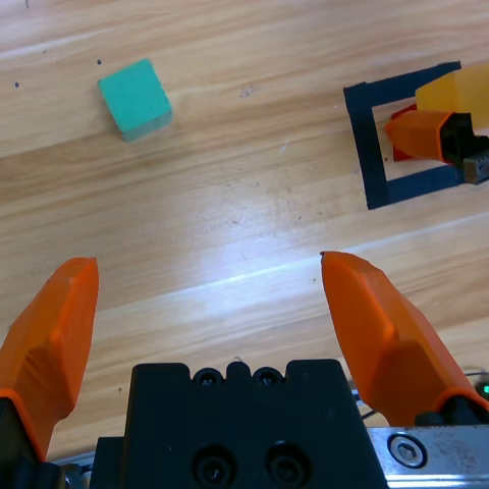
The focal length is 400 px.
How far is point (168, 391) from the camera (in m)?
0.076
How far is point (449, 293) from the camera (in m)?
0.347
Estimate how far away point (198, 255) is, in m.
0.332
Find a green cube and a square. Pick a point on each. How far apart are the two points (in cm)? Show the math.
Green cube: pixel (134, 97), depth ≈ 27.9 cm
Square: pixel (371, 153), depth ≈ 33.3 cm
Offset in the image plane ≈ 19.2 cm
Depth offset = 33.3 - 27.9 = 5.4 cm
Distance = √(offset in the image plane² + depth offset²) = √(19.2² + 5.4²) = 19.9 cm
